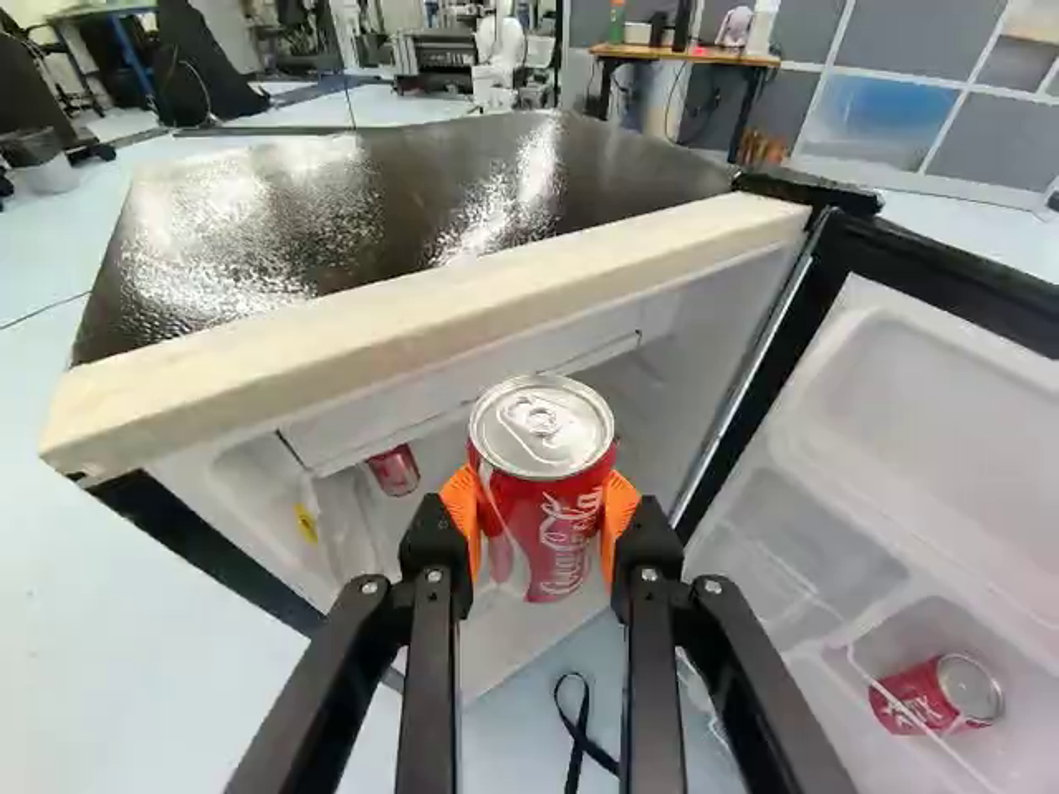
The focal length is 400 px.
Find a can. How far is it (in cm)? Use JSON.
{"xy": [950, 693], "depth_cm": 31.0}
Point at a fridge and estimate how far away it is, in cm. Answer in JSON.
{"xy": [829, 384], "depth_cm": 30.0}
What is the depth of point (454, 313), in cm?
18.7
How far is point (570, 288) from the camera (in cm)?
21.1
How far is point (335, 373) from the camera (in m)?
0.17
